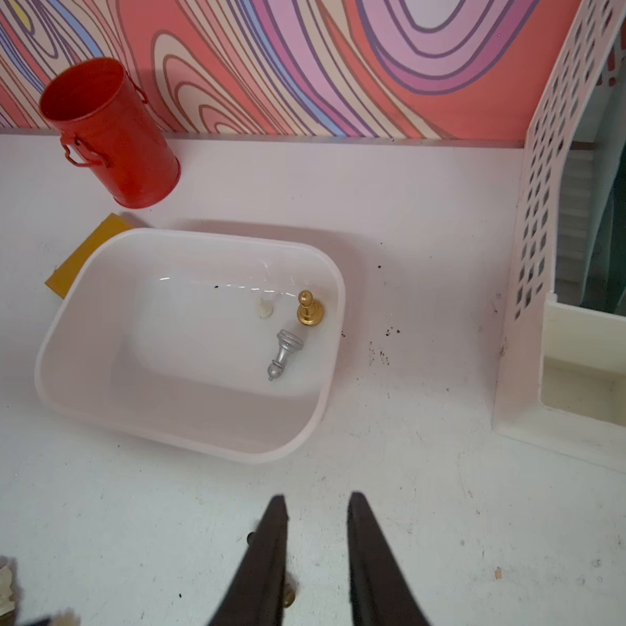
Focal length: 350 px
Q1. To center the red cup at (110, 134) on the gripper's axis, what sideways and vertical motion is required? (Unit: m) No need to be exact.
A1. 0.22 meters to the left, then 0.08 meters up

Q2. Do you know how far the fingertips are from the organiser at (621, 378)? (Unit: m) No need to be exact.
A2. 0.28 meters

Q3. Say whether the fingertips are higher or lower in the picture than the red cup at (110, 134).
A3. lower

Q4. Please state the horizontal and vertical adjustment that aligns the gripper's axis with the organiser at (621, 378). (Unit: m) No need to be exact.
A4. 0.23 meters to the right, then 0.07 meters down

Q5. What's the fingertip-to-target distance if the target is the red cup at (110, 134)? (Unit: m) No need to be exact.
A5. 0.41 meters

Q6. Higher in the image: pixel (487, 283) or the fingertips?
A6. pixel (487, 283)

